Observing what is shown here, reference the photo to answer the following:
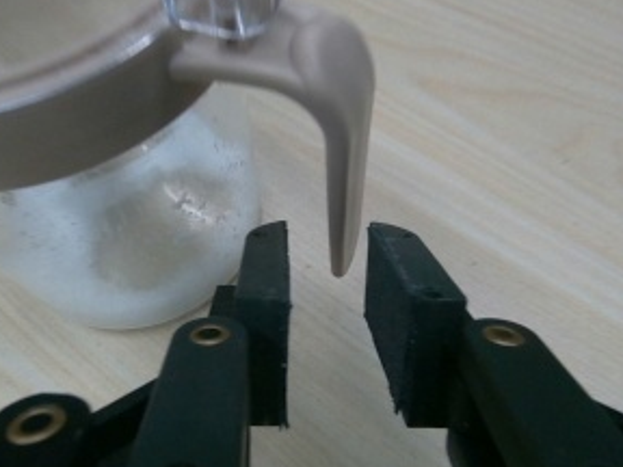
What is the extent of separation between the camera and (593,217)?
0.533ft

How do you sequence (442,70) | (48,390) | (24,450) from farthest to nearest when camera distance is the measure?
(442,70), (48,390), (24,450)

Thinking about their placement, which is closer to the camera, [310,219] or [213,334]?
[213,334]

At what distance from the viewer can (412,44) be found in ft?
0.663

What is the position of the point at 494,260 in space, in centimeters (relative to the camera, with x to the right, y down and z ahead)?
(5.8, 0.9, 15.3)

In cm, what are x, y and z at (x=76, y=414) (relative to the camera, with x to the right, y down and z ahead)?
(-2.8, 2.2, 5.5)

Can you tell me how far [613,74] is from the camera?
0.196 m

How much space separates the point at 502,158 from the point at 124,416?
0.511ft

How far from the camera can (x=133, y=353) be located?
0.443ft

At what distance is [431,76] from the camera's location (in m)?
0.193

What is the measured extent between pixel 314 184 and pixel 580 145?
0.100 metres

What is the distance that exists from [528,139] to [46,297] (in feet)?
0.560

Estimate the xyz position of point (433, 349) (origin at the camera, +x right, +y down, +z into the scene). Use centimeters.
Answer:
(1.9, 1.8, 7.3)

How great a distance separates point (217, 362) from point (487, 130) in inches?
6.04

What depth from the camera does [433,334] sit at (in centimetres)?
7.3

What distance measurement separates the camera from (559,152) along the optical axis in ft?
0.577

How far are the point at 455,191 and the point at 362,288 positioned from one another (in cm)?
5.0

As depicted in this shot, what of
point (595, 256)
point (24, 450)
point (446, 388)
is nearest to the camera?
point (24, 450)

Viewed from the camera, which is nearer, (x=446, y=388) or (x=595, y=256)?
(x=446, y=388)

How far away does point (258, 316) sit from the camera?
0.234ft

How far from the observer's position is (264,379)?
72mm

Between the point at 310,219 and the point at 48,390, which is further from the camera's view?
the point at 310,219

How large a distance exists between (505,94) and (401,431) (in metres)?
0.135
